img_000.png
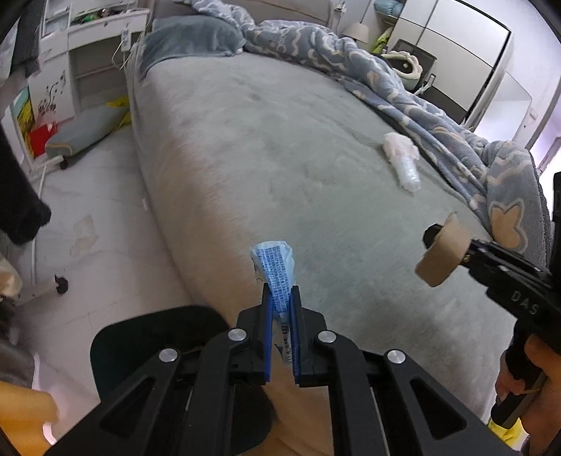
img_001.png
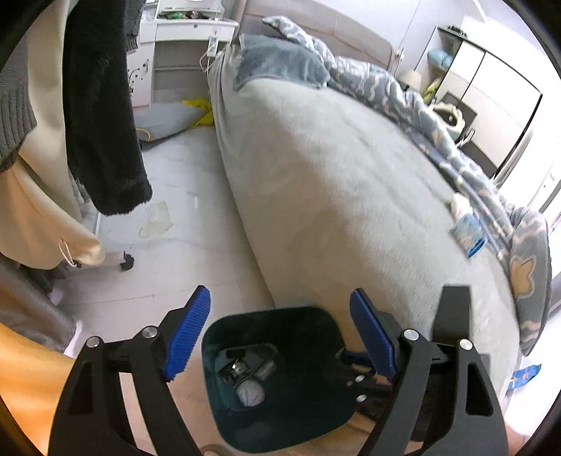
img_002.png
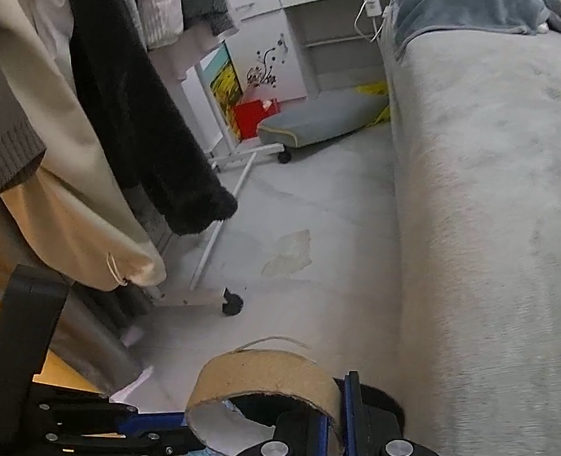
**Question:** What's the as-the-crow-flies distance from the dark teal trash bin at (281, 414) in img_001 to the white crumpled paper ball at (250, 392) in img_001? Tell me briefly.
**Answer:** Close to 3.7 inches.

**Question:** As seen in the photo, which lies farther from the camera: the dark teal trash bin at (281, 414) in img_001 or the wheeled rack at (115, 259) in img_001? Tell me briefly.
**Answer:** The wheeled rack is farther.

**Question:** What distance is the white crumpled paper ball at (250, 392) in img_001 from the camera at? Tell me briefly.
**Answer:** Looks like 16.6 inches.

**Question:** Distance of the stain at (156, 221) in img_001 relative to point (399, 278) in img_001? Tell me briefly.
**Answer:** 28.5 inches or so.

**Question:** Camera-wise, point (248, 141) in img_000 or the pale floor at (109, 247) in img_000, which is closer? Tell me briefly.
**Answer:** Point (248, 141) in img_000, by the look of it.

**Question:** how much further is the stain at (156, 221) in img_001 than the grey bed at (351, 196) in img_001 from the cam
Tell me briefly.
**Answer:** Close to 13.5 inches.

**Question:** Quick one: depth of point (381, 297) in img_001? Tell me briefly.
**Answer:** It's roughly 9.8 inches from the lens.

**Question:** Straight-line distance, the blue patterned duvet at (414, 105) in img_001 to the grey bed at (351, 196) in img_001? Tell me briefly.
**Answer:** roughly 30.7 inches

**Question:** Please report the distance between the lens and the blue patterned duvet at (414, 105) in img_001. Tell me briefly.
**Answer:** 26.8 inches.

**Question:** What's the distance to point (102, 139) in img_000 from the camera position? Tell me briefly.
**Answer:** Point (102, 139) in img_000 sits about 32.8 inches away.

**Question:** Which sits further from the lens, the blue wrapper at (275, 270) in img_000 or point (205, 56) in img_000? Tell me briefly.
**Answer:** Point (205, 56) in img_000 is more distant.

